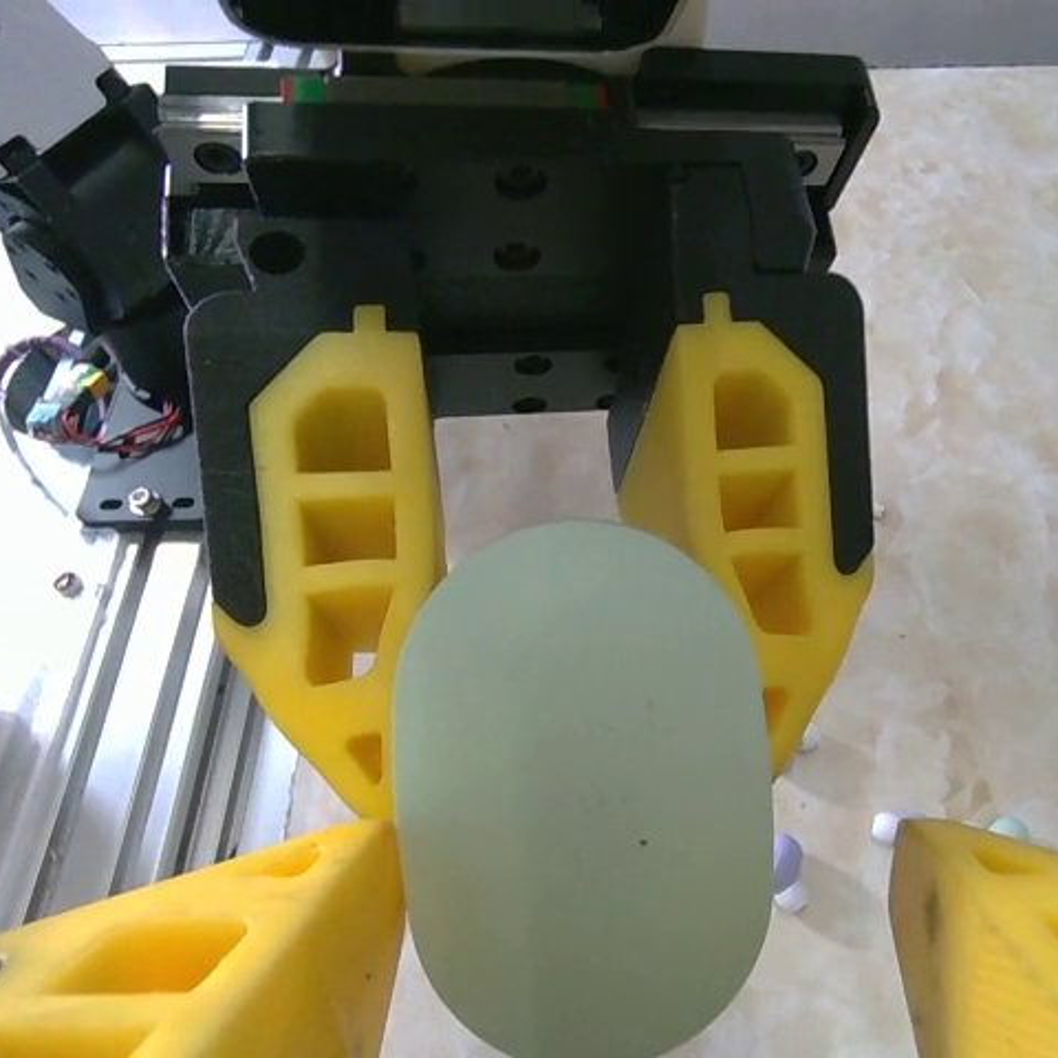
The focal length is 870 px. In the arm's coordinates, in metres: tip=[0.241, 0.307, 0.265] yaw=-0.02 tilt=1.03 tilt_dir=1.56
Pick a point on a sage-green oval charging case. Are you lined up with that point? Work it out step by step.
Sage-green oval charging case: pixel (576, 794)
Where the gripper would land if it went straight down: (649, 865)
Gap right in the picture ≈ -0.007 m
Gap up in the picture ≈ 0.004 m
Picture right, in the arm's axes = (cos(yaw), sin(yaw)) = (cos(-0.02), sin(-0.02)) = (1.000, -0.020)
Picture up, in the arm's axes = (-sin(yaw), cos(yaw)) = (0.020, 1.000)
Move = gap right * picture right + gap up * picture up = -0.007 * (1.000, -0.020) + 0.004 * (0.020, 1.000) = (-0.007, 0.004) m
Goal = tip + move = (0.241, 0.307) + (-0.007, 0.004) = (0.234, 0.311) m
Distance to move = sqrt((-0.007)^2 + 0.004^2) = 0.008 m
Lined up (within 0.02 m)? 0.008 < 0.02, so yes
